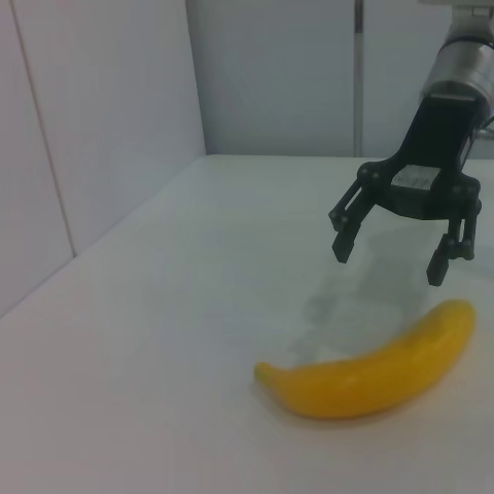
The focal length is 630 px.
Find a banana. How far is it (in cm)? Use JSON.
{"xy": [365, 385], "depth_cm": 40.9}
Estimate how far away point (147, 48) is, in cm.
79.3
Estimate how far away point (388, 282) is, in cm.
57.7
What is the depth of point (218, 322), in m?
0.539
